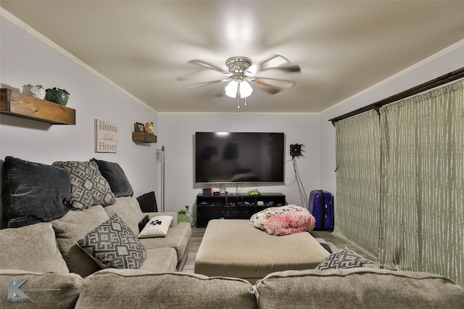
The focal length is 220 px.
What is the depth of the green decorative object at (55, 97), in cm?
177.5
